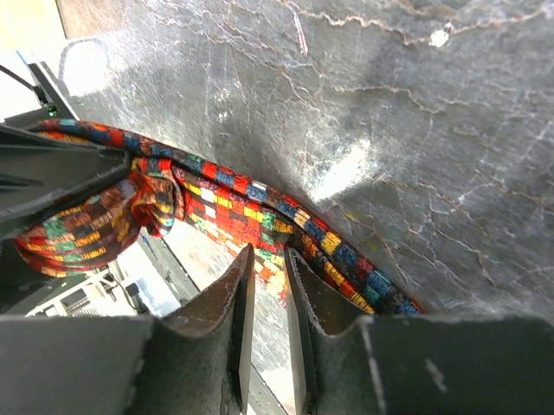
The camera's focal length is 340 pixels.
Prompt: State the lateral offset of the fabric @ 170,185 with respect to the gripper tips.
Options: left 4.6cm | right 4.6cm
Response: left 4.6cm

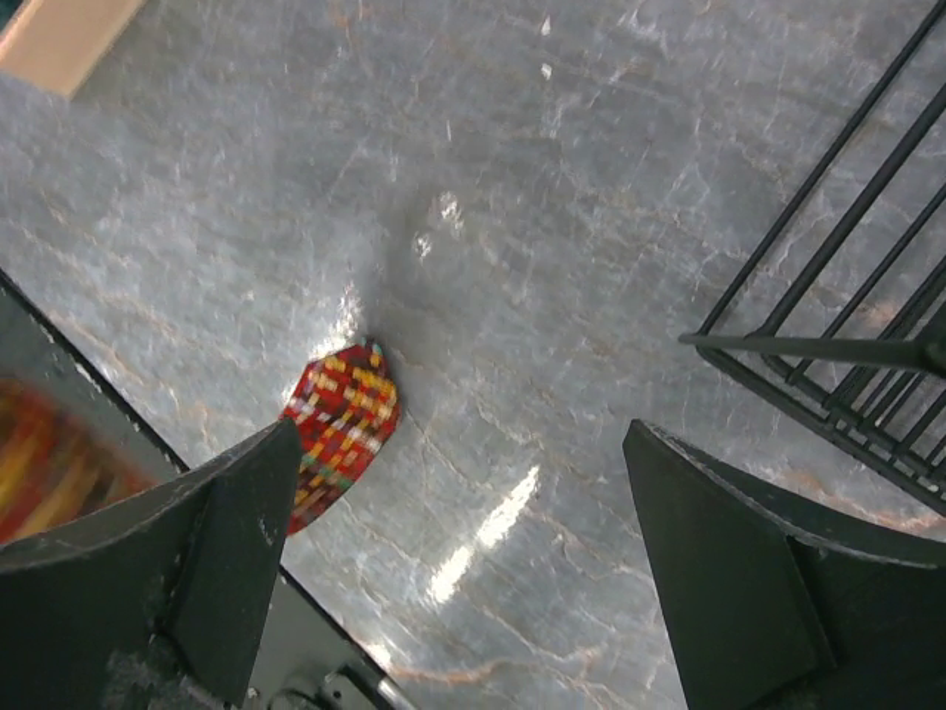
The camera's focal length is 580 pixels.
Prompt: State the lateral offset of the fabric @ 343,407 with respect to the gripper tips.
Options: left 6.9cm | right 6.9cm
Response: left 6.9cm

